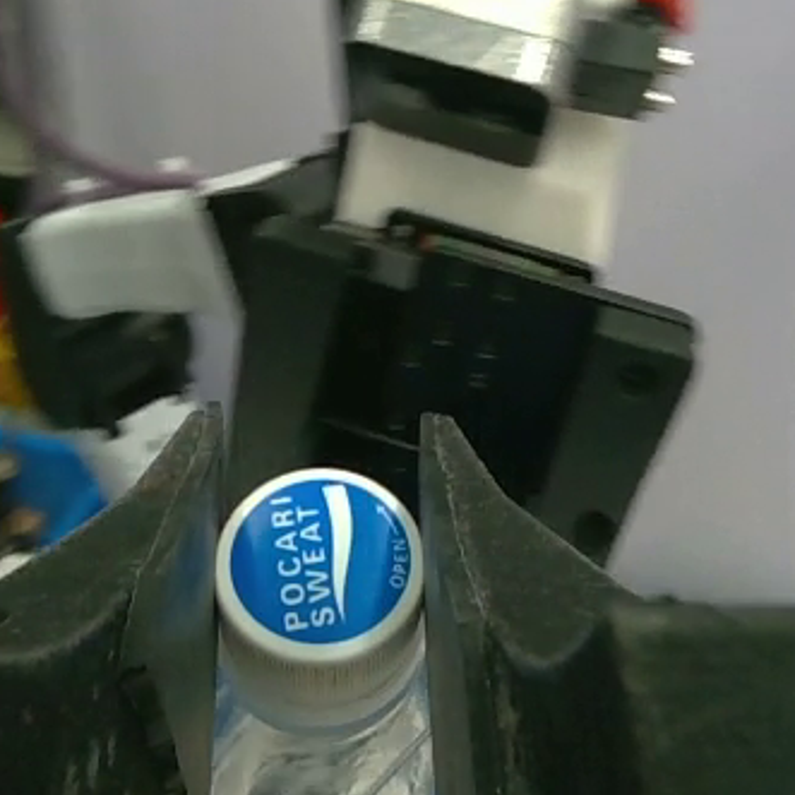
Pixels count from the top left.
> If the fingertips moved straight toward the pocari bottle at [323, 736] and could travel 110 millimeters, would they reach it? Write 1 for yes and 0 for no.
1
> In this photo, which way must the cap at [323, 546] travel vertically to reach the pocari bottle at [323, 736]: up or down?
Down
